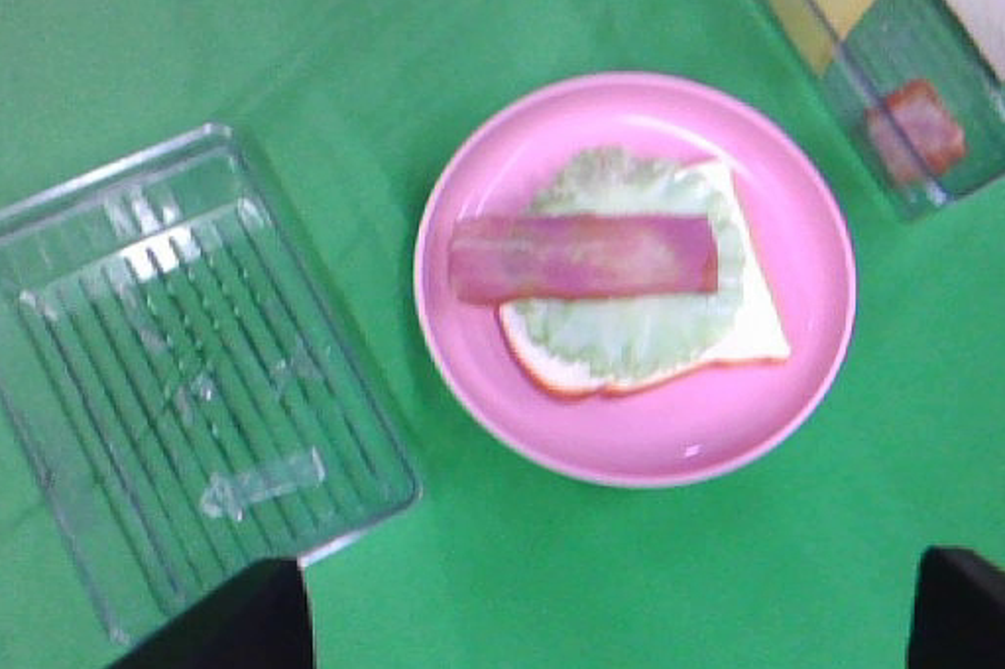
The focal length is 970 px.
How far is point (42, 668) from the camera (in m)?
0.43
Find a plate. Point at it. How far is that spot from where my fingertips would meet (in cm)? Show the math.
Where the fingertips would meet: at (607, 621), depth: about 12.1 cm
Plate: at (697, 427), depth: about 47.3 cm
Ahead = object depth - fingertip depth = 47.3 - 12.1 = 35.2 cm
Right of the fingertips: about 4.4 cm
Down from the fingertips: about -0.2 cm
Straight-line distance = sqrt(ahead^2 + right^2 + down^2) = sqrt(35.2^2 + 4.4^2 + (-0.2)^2) = 35.5 cm
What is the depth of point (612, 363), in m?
0.46
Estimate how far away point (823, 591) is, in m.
0.47
